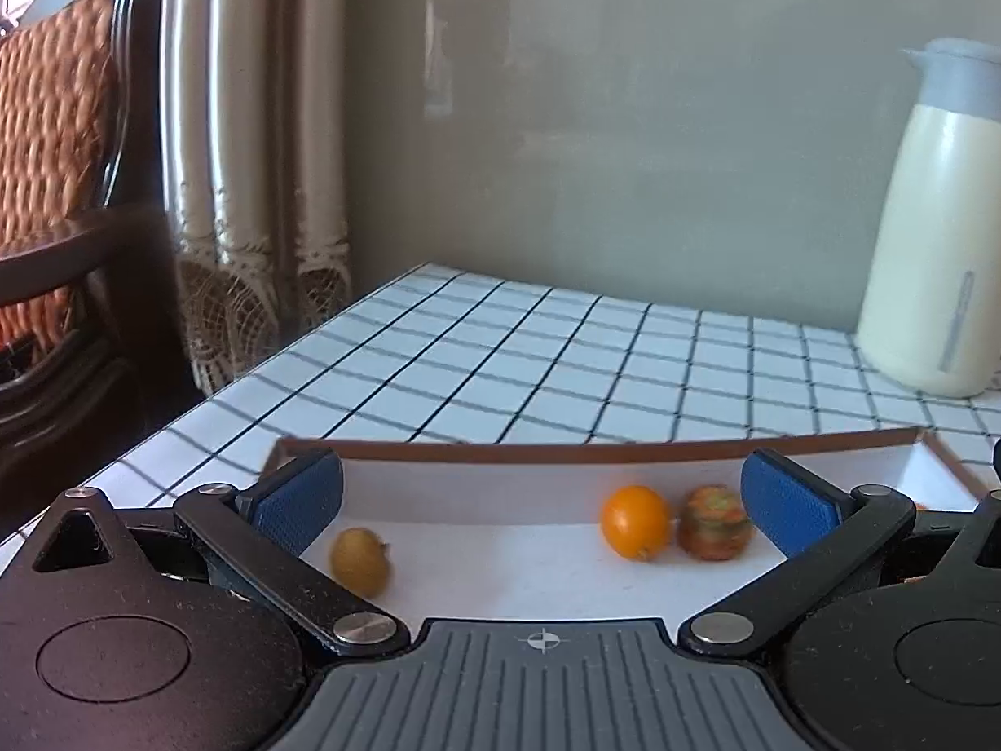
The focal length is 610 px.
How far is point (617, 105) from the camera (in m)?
0.549
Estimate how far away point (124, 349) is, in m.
0.596
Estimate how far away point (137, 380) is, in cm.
61.4
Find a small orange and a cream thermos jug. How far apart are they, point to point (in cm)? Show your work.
Small orange: pixel (632, 520), depth: about 25.5 cm
Cream thermos jug: pixel (941, 299), depth: about 38.6 cm
Gap across the image: about 27.4 cm
Depth gap = 38.6 - 25.5 = 13.1 cm
Straight-line distance = sqrt(gap across the image^2 + depth gap^2) = sqrt(27.4^2 + 13.1^2) = 30.4 cm
